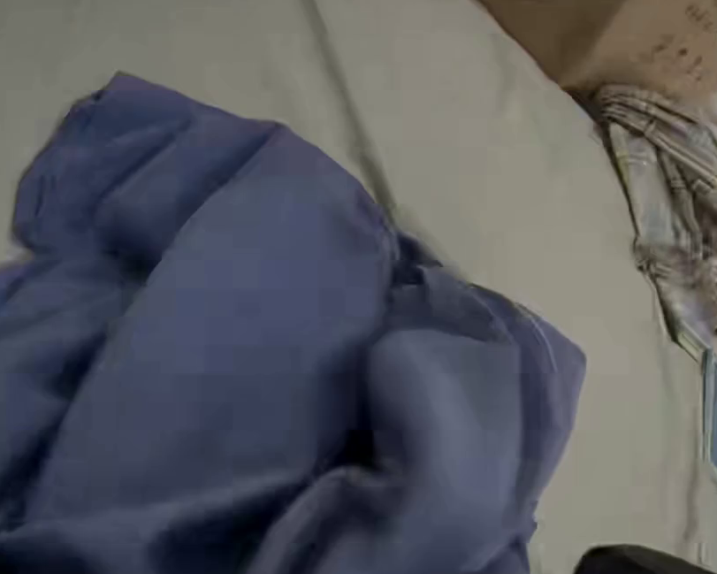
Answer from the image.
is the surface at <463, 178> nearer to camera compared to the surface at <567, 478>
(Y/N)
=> N
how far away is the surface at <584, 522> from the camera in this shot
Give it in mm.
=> It's about 265 millimeters away.
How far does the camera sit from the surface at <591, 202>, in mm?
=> It's roughly 473 millimeters from the lens.
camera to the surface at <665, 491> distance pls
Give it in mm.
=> Approximately 318 millimeters.
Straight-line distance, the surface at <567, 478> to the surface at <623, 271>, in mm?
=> Close to 244 millimeters.
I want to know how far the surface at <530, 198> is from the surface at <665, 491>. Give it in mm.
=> Close to 258 millimeters.
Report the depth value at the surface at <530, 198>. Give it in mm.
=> Roughly 414 millimeters from the viewpoint.
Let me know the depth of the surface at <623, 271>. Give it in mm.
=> It's about 441 millimeters away.
